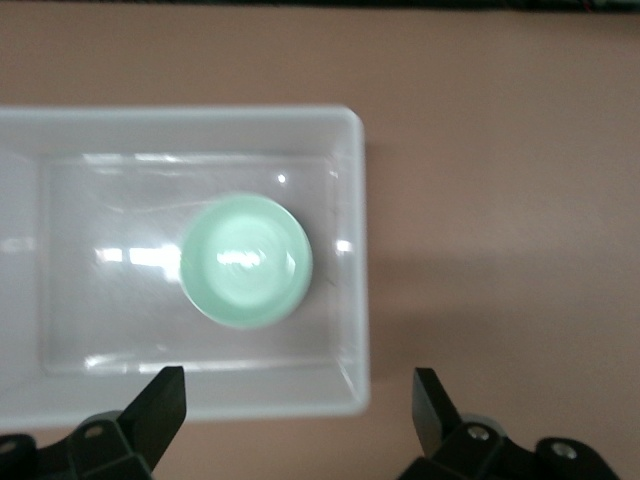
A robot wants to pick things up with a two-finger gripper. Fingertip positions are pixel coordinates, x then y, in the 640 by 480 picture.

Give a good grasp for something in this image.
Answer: [[248, 226], [249, 188]]

